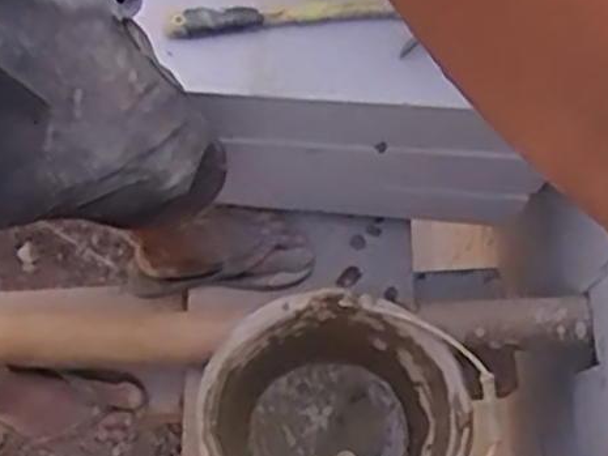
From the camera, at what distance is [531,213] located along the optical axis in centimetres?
140.2

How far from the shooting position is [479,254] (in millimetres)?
2059

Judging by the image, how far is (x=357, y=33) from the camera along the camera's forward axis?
103.7 centimetres

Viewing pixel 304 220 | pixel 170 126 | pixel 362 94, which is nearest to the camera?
pixel 170 126

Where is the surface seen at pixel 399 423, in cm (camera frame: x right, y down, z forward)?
(12.2, 24.9, 118.5)

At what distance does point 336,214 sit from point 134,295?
0.31 m

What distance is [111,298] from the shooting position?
130.0 cm

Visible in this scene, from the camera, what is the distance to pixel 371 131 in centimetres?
107.4

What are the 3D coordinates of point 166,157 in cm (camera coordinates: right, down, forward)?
(-12.2, -6.3, 85.0)

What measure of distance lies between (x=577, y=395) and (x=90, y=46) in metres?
0.82

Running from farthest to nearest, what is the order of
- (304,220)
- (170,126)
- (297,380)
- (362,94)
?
(304,220) → (297,380) → (362,94) → (170,126)

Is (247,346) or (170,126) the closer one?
(170,126)

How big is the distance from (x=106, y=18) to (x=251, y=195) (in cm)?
58.9

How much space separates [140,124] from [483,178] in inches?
20.09

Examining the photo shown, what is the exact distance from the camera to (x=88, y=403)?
1264mm

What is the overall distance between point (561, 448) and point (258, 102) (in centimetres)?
68.8

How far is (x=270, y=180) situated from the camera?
4.041 ft

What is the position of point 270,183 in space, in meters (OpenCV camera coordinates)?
(-0.044, -0.058, 1.242)

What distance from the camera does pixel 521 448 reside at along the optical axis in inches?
60.24

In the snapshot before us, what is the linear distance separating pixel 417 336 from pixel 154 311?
0.39 m

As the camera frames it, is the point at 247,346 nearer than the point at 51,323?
Yes

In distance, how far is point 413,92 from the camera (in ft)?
3.36

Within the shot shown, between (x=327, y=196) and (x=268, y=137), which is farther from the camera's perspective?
(x=327, y=196)
